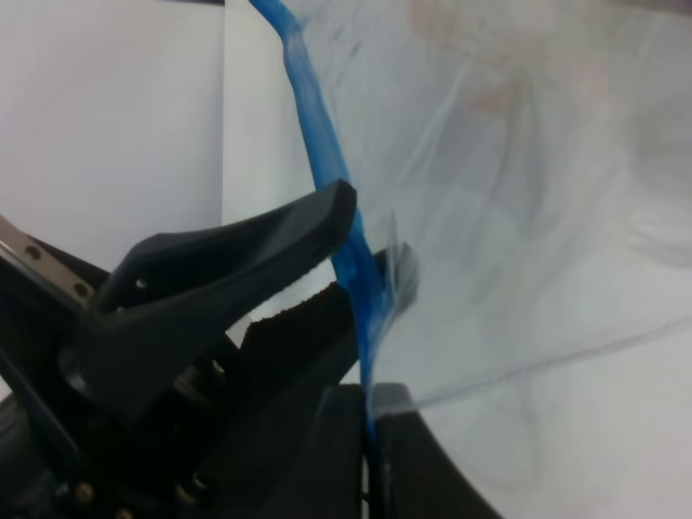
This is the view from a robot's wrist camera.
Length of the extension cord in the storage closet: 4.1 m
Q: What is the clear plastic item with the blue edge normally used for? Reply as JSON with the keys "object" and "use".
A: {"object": "clear plastic bag with a blue edge", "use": "holding and storing items"}
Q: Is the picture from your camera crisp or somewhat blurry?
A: It is somewhat blurry, with soft detail across much of the view.
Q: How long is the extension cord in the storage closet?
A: The extension cord in the storage closet is 4.1 m long.
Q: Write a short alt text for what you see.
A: Black robot gripper fingers at the blue edge of a clear plastic bag, over a pale surface.
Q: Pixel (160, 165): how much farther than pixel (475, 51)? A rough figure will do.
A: by 48cm
